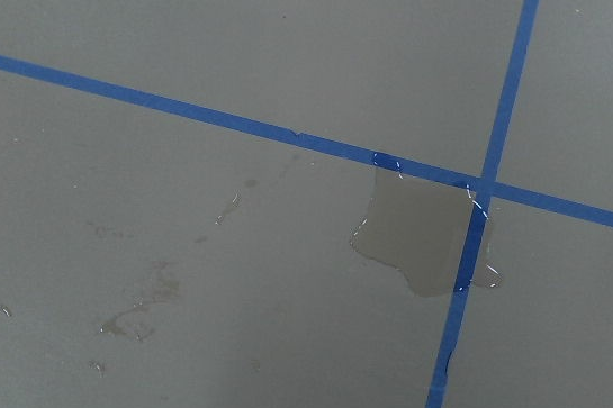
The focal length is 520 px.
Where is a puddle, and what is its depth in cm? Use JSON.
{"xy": [413, 228], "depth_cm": 35.0}
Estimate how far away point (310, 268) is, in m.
0.350
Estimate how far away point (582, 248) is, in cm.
34.5
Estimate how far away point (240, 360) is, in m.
0.346
